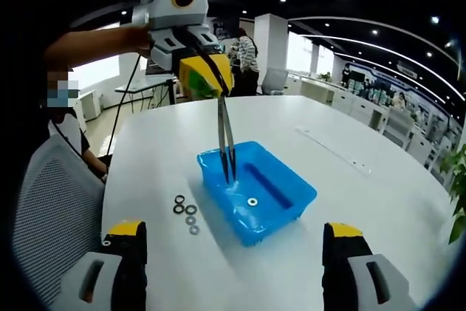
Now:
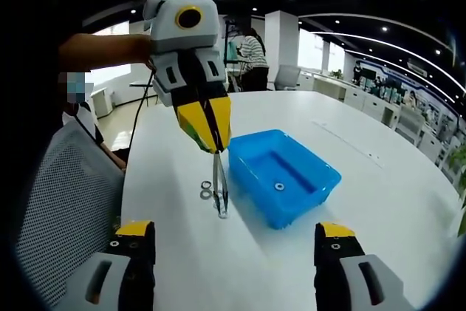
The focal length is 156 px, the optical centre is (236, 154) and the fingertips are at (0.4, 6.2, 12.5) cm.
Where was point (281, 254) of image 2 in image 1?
[251, 271]
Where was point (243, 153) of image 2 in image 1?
[216, 166]
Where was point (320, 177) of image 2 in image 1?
[295, 192]
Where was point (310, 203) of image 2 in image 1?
[283, 219]
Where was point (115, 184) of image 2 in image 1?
[95, 196]
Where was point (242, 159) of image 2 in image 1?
[215, 173]
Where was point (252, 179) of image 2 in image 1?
[223, 194]
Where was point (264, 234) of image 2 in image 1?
[235, 251]
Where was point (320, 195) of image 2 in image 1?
[295, 211]
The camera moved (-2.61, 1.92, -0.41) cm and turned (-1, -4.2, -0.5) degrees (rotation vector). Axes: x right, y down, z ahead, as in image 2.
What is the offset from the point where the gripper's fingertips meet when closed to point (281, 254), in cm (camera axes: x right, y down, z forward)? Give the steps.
Same point in image 1: (251, 271)
Lens distortion: too large to triangulate
Depth by eye ≈ 15.5 cm
Right of the camera ≈ 5.4 cm
Down from the camera ≈ 12.1 cm
Offset = (right, down, depth) − fingertips = (5.4, 12.1, 15.5) − (0.4, 6.2, 12.5) = (5.0, 5.9, 3.0) cm
If I closed now, would that point be between the fingertips? no
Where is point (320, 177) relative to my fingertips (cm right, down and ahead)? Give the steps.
Same point in image 1: (295, 192)
Lens distortion: large, but it has little effect on this depth
Corrected for the turn = (295, 192) rotated by (1, 4.2, 0.5) degrees = (308, 191)
Disparity in y = 191 − 177 = 14 px
Pixels from centre = 191 − 154 = 37 px
Depth = (focal length × move down − pixels from centre × move ahead) ÷ disparity = (156 × 1.92 − 37 × (-0.41)) ÷ 14 = (299.52 − (-15.17)) ÷ 14 = 314.69 ÷ 14 = 22.5 cm
Right of the camera ≈ 13.4 cm
Down from the camera ≈ 3.7 cm
Offset = (right, down, depth) − fingertips = (13.4, 3.7, 22.5) − (0.4, 6.2, 12.5) = (13.0, -2.5, 10.0) cm
If I closed now, would that point be between the fingertips? no
